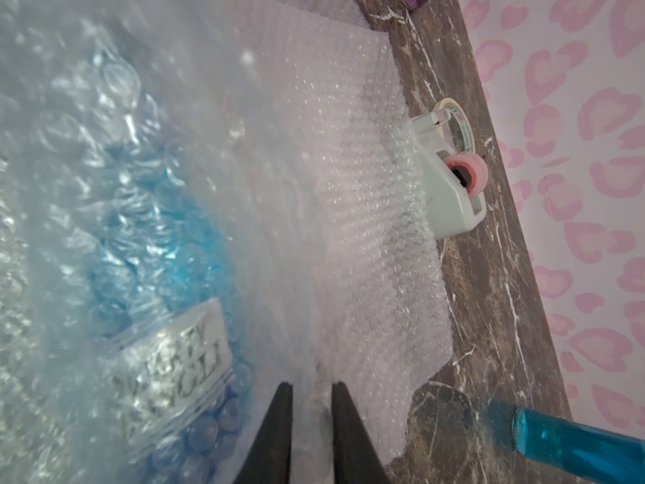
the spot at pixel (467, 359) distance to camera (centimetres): 31.4
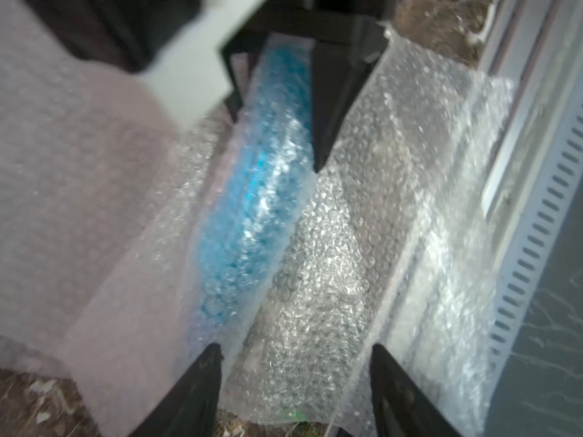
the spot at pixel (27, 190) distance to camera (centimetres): 18.2
